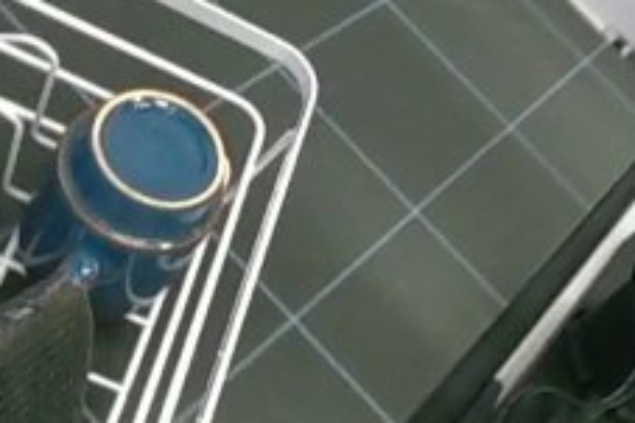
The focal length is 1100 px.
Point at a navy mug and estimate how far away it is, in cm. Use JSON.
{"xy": [130, 203], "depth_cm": 38.0}
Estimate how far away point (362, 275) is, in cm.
54.7
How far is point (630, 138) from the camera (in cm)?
71.3
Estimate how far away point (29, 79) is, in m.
0.512
